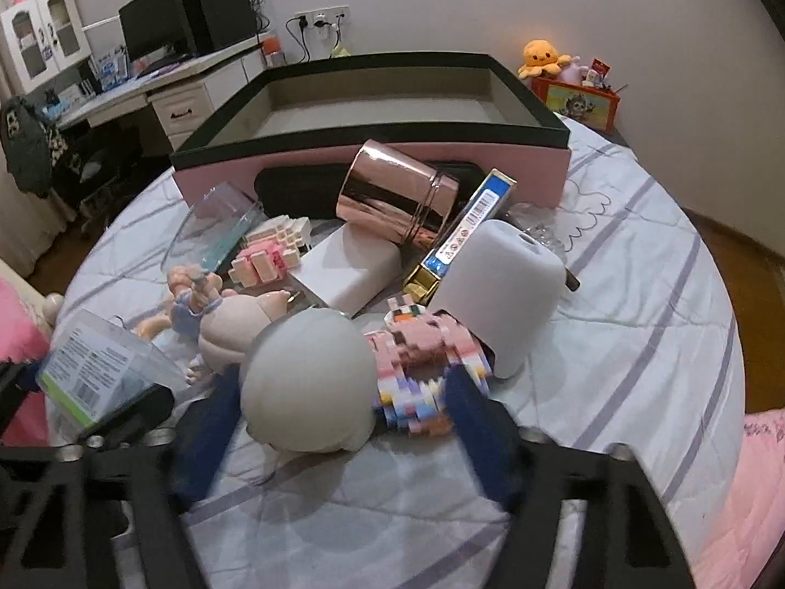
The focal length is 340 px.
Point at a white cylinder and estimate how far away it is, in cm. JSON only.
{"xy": [503, 285], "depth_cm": 12.2}
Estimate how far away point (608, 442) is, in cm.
10.0
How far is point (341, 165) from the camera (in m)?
0.197
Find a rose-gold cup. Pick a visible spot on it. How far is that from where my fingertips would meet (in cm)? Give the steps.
Where the fingertips would meet: at (346, 376), depth ≈ 12.9 cm
Rose-gold cup: at (391, 194), depth ≈ 15.5 cm
Forward = object depth − fingertip depth = 15.5 − 12.9 = 2.6 cm
Right of the fingertips ≈ 2.1 cm
Down from the fingertips ≈ -7.9 cm
Total distance = √(forward² + right² + down²) = √(2.6² + 2.1² + (-7.9)²) = 8.6 cm
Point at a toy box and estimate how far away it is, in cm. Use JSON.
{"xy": [595, 107], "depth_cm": 81.3}
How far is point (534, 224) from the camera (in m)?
0.181
